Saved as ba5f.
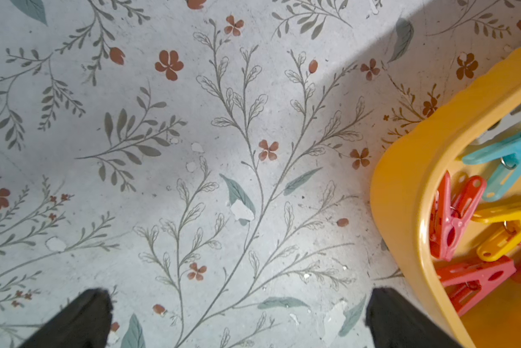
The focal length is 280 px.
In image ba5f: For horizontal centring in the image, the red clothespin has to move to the left.
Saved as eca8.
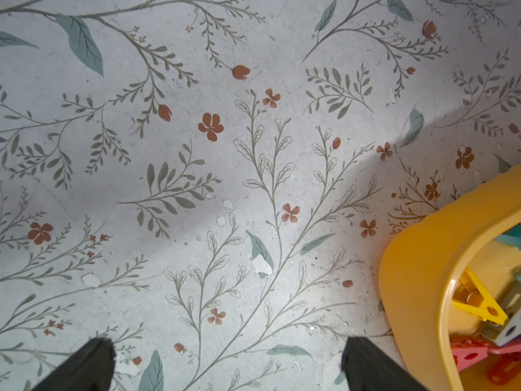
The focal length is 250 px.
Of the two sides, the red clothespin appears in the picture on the right.
